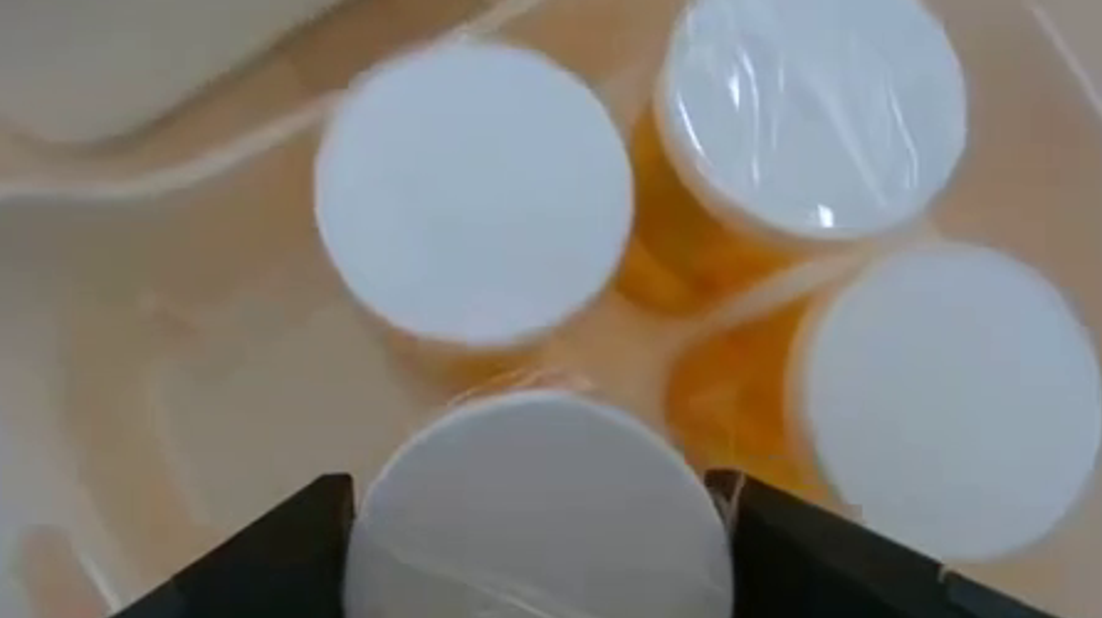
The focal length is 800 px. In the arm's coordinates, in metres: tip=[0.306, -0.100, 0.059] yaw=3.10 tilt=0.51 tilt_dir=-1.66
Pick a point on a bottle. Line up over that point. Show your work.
Bottle: pixel (539, 579)
Where the gripper would land: (540, 507)
Offset right in the image ≈ -0.003 m
Offset up in the image ≈ -0.007 m
Image right, in the arm's axes = (cos(yaw), sin(yaw)) = (cos(3.10), sin(3.10)) = (-0.999, 0.042)
Image up, in the arm's axes = (-sin(yaw), cos(yaw)) = (-0.042, -0.999)
Move = offset right * image right + offset up * image up = -0.003 * (-0.999, 0.042) + (-0.007) * (-0.042, -0.999) = (0.003, 0.007) m
Goal = tip + move = (0.306, -0.100) + (0.003, 0.007) = (0.309, -0.093) m
Length of the move = sqrt(0.003^2 + 0.007^2) = 0.008 m
Lined up to begin with (within 0.02 m)? 0.008 < 0.02, so yes
